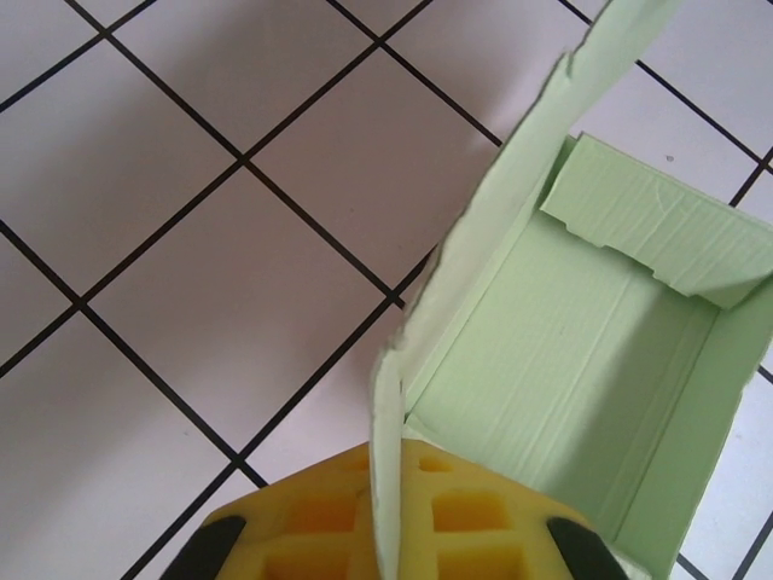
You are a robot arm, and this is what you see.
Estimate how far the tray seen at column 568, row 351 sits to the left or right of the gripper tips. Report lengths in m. Right 0.087 metres.
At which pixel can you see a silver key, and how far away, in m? I don't see the silver key anywhere in the frame.
